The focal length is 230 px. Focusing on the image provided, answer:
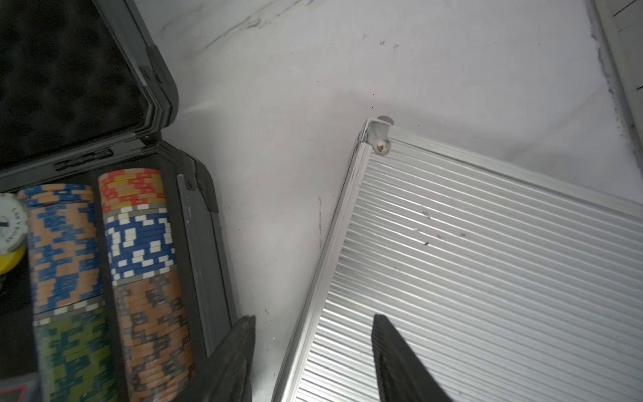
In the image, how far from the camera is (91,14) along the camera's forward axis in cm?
13.4

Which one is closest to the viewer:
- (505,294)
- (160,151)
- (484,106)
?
(505,294)

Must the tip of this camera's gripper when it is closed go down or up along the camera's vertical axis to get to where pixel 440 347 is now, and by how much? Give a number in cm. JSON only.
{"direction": "down", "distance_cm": 3.0}

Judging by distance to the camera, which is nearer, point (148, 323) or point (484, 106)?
point (148, 323)

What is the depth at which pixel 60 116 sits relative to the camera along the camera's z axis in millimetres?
159

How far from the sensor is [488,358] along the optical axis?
0.130 metres

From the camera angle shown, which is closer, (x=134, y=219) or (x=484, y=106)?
(x=134, y=219)

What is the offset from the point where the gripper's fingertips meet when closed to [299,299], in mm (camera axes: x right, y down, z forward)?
(-14, 30, 102)

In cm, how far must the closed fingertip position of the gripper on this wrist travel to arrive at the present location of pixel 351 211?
6.9

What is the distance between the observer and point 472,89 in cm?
21.4

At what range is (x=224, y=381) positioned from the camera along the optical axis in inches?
2.46

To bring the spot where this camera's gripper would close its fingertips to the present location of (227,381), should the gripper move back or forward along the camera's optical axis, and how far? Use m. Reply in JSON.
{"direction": "back", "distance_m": 0.032}

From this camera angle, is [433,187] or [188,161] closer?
[433,187]

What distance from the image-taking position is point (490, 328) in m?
0.132

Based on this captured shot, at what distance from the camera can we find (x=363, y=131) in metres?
0.155

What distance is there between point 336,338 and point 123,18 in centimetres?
22.3

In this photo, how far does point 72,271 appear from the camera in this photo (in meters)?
0.147

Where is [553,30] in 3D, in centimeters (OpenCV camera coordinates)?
(23.2, -15.3, 21.8)

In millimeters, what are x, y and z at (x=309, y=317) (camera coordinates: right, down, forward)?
(-3, 66, 136)

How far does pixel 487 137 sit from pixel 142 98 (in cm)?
28.3

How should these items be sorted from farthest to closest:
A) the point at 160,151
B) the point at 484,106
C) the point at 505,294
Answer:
1. the point at 484,106
2. the point at 160,151
3. the point at 505,294

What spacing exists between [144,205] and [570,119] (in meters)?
0.360

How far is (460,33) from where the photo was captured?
0.222 meters

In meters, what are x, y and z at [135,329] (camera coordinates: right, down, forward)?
(-0.108, 0.072, 0.135)

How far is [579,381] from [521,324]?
0.129 ft

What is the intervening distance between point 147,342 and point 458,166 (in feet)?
0.713

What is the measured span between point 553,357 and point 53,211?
0.320 m
